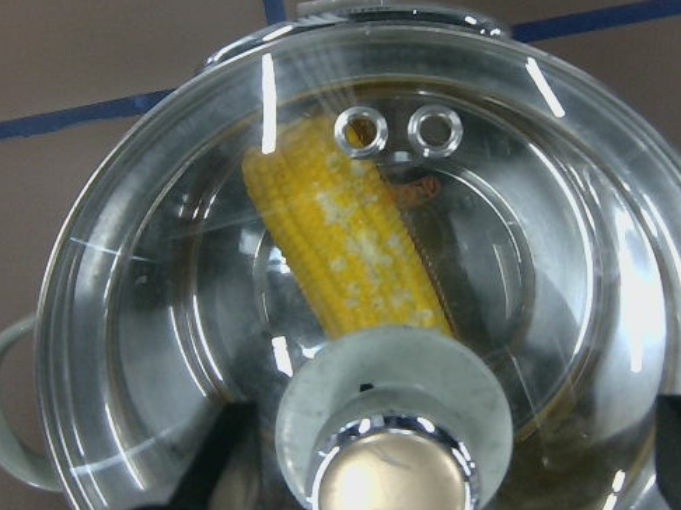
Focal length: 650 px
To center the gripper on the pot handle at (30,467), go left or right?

The pot handle at (30,467) is positioned to the gripper's left.

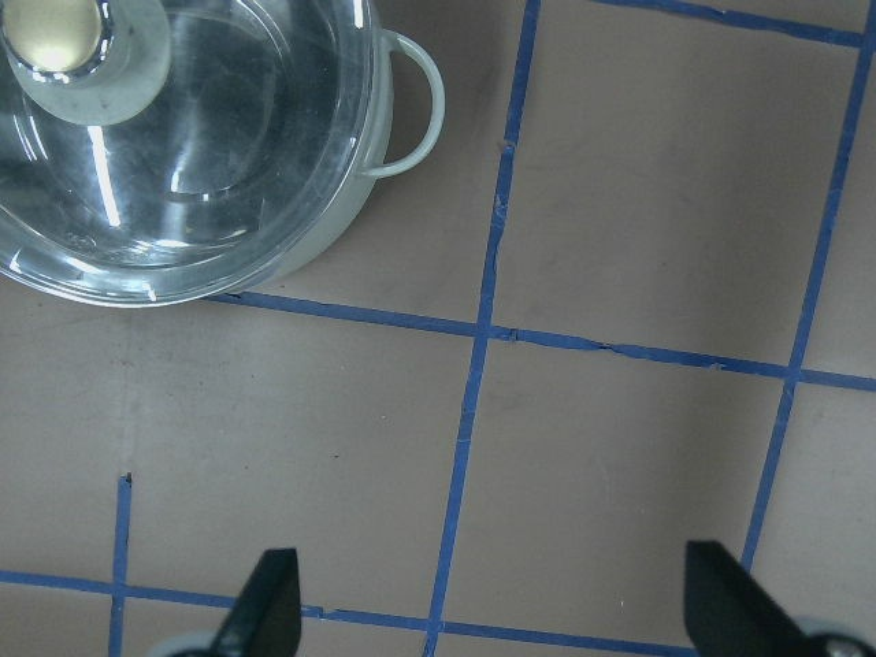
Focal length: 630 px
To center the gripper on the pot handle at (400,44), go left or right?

The pot handle at (400,44) is positioned to the gripper's left.

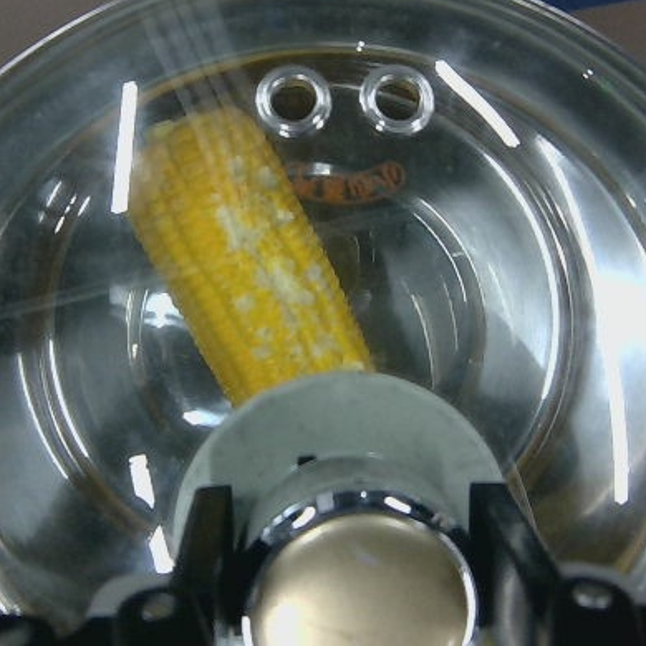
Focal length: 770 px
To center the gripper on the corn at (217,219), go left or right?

The corn at (217,219) is positioned to the gripper's left.

